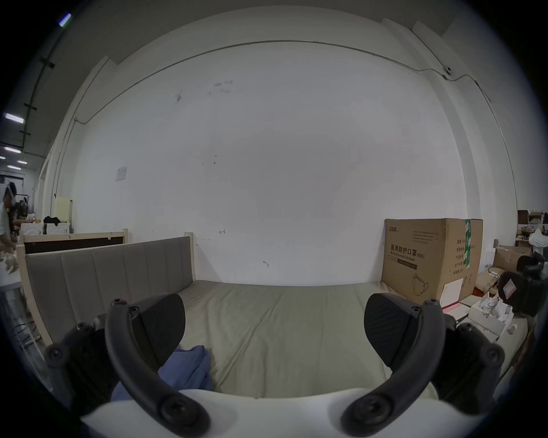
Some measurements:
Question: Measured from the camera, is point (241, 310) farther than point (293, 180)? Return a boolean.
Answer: false

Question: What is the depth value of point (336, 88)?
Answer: 1121mm

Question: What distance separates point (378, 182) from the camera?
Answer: 1099mm

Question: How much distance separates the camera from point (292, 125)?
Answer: 1149mm

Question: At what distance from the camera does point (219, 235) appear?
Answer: 1176mm

